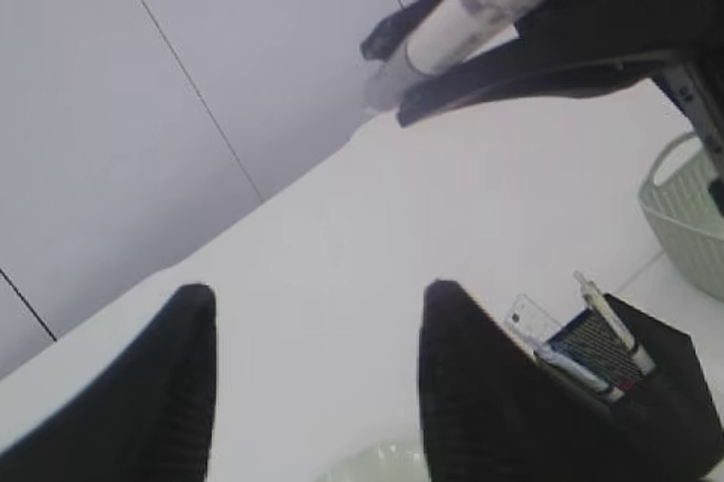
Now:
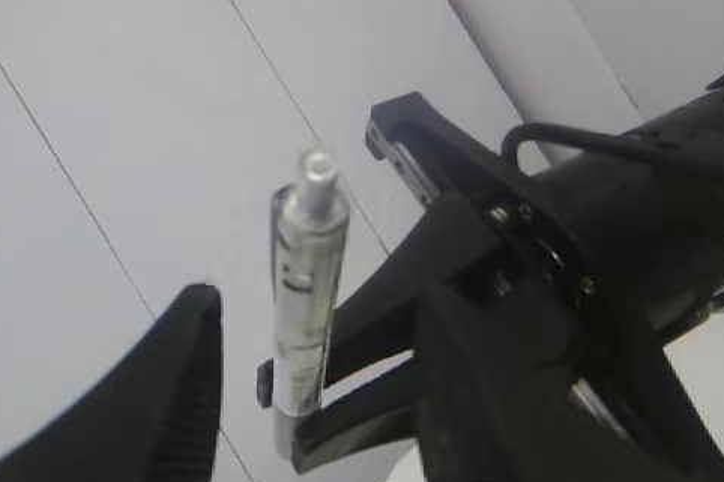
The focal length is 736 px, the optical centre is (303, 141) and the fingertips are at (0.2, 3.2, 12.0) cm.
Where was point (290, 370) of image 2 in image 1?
[474, 27]
